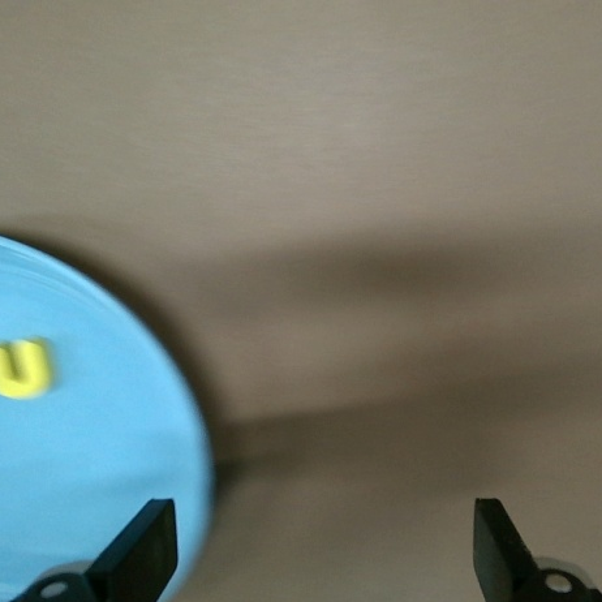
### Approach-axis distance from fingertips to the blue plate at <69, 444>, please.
58mm

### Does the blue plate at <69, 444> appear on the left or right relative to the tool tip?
Left

